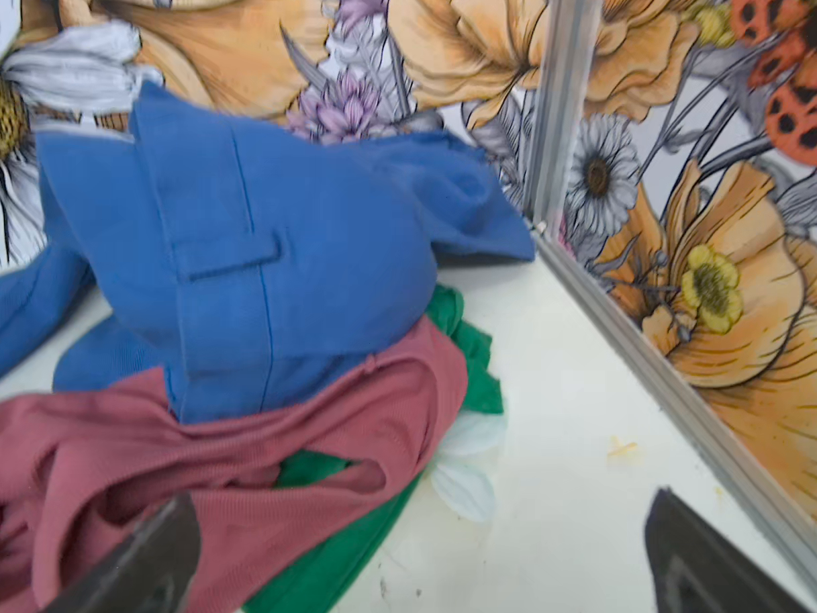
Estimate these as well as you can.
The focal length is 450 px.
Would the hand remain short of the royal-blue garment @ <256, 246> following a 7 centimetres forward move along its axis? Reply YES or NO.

YES.

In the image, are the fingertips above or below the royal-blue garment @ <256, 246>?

Below.

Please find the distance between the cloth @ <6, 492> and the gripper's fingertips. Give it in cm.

21.9 centimetres.

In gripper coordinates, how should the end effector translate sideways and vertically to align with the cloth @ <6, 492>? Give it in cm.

18.4 centimetres left, 9.1 centimetres down.

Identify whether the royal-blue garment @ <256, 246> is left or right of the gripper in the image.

Left.

